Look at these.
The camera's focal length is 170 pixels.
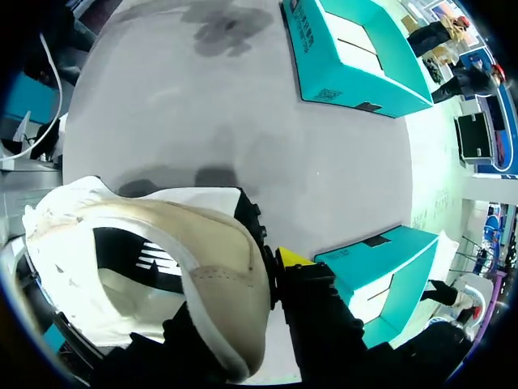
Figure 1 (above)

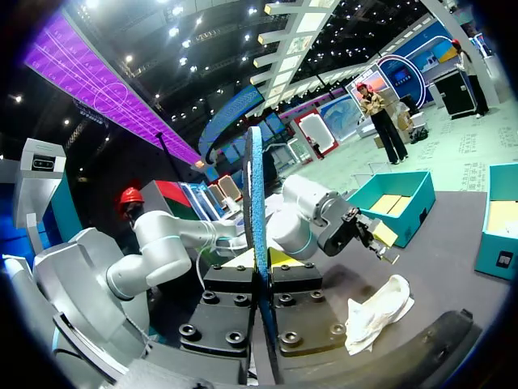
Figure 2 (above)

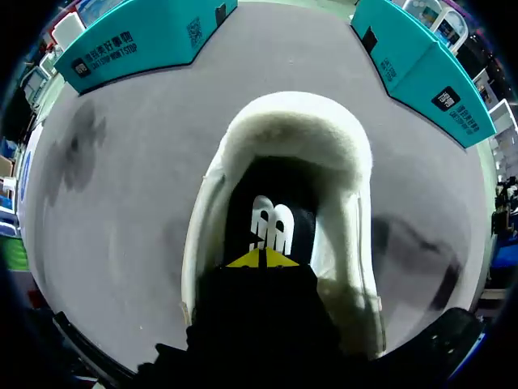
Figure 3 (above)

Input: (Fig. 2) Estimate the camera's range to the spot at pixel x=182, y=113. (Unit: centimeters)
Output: 705.9 centimetres
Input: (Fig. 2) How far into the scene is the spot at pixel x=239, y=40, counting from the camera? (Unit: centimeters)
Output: 469.7 centimetres
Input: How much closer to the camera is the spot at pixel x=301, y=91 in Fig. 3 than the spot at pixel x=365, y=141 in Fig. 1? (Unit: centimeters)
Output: 14.7 centimetres
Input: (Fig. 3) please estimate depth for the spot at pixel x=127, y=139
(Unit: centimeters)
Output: 16.1 centimetres
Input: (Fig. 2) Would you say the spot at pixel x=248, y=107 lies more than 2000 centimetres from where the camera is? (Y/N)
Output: N
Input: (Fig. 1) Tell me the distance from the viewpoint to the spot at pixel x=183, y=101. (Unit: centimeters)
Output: 26.4 centimetres
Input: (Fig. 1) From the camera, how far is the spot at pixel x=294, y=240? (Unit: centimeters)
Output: 31.3 centimetres
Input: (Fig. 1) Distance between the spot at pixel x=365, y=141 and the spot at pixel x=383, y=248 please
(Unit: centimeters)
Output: 23.5 centimetres
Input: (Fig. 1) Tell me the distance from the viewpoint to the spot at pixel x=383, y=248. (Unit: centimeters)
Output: 27.5 centimetres
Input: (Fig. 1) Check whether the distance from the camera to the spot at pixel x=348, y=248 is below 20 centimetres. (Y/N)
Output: N
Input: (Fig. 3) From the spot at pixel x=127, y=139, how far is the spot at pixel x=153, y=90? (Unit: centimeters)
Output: 7.9 centimetres
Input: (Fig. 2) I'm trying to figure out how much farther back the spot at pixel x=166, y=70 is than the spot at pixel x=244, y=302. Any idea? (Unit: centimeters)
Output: 439.1 centimetres
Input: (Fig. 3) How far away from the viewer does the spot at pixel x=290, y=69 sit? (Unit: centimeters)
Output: 19.0 centimetres
